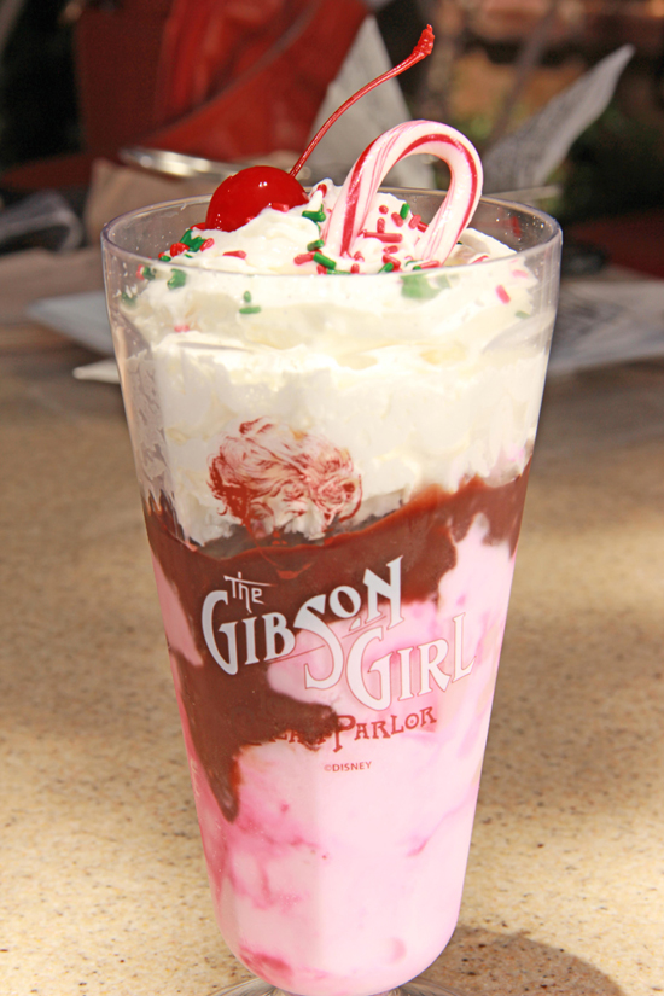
Along the camera's viewing axis, the maraschino cherry is 31 centimeters out.
Seen from the camera, the candy cane at (382, 166) lies at a depth of 29 centimeters.
The camera is separated from the whipped cream at (332, 374) by 27 centimeters.
The image puts the spot at (242, 408) at a depth of 27 centimeters.
The camera sees the spot at (199, 665) at a depth of 30 centimeters.
The spot at (327, 459) has a depth from the camera of 27 centimeters.
